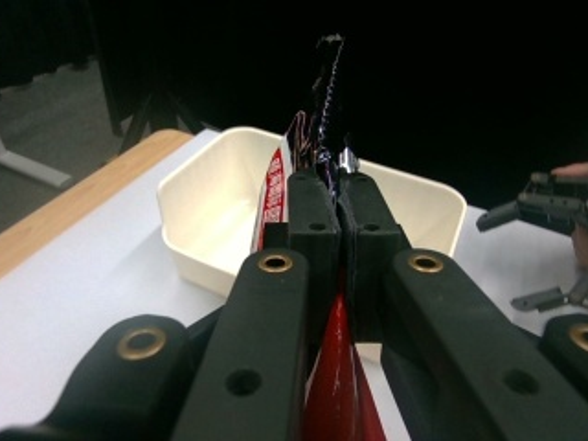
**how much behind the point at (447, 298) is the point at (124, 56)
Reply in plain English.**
The extra depth of the point at (124, 56) over the point at (447, 298) is 51.0 inches.

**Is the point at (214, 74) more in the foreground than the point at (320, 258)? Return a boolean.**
False

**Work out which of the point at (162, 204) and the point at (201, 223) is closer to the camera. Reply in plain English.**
Between the point at (162, 204) and the point at (201, 223), the lens is nearest to the point at (162, 204).

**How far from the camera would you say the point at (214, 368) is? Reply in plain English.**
Measured from the camera, the point at (214, 368) is 2.1 inches away.

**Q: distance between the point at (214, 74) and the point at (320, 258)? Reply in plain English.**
The Euclidean distance from the point at (214, 74) to the point at (320, 258) measures 58.7 inches.

